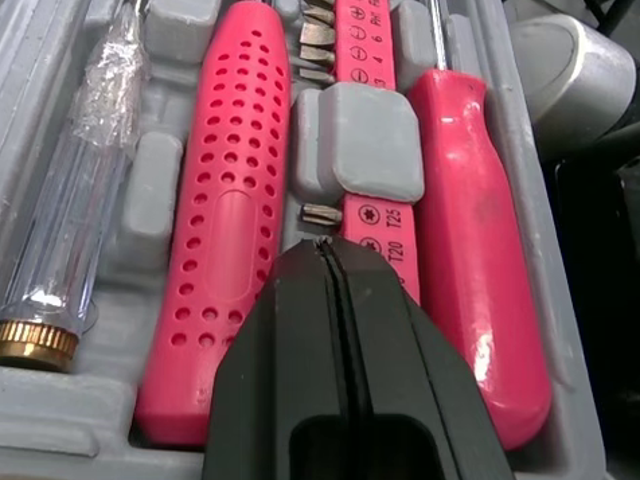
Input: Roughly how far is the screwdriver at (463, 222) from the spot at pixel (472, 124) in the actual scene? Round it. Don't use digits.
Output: three centimetres
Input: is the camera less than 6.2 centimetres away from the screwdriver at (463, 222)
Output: no
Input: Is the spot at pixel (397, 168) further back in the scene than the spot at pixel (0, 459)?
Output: yes
